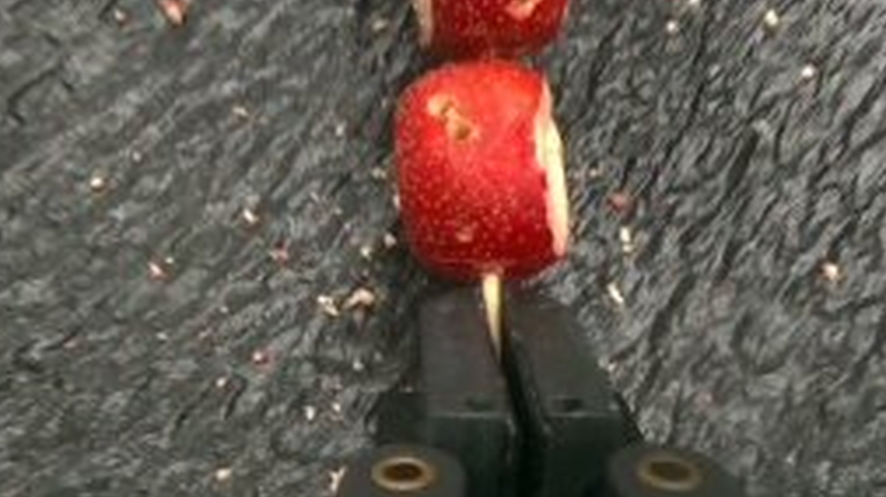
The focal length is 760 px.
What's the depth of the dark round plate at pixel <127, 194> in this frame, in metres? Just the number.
0.127

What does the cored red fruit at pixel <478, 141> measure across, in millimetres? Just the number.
21

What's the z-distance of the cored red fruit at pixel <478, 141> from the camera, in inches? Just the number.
3.7

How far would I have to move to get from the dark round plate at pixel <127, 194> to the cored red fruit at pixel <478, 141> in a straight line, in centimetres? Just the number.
6.5

